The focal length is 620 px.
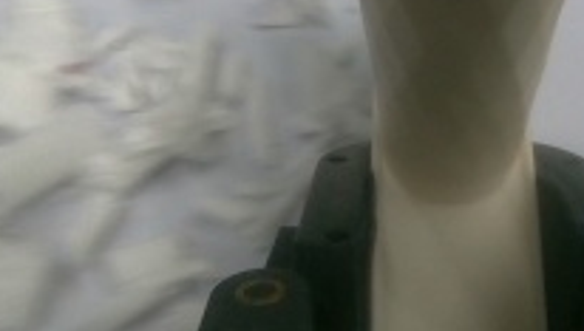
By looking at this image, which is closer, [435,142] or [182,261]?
[435,142]

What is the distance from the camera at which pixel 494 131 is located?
0.086 metres

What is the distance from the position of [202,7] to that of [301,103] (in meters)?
0.037

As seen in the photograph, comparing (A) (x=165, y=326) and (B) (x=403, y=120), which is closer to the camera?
(B) (x=403, y=120)

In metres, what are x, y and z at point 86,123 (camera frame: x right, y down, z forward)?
(-0.046, -0.010, 0.153)

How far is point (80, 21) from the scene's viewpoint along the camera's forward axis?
0.163m

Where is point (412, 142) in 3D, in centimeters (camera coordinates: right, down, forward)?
(1.8, -0.3, 9.0)

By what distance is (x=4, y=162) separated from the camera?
0.145 m

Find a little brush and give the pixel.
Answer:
(457, 52)

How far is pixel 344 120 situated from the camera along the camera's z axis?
169 millimetres

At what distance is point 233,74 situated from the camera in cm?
16.7

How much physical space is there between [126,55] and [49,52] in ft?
0.055

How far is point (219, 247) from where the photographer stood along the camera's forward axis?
0.148 meters

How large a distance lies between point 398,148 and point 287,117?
7.4cm

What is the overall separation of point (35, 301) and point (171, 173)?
1.53 inches

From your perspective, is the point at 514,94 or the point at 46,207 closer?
the point at 514,94

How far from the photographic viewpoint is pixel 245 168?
0.516ft

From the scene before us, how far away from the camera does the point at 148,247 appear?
145mm
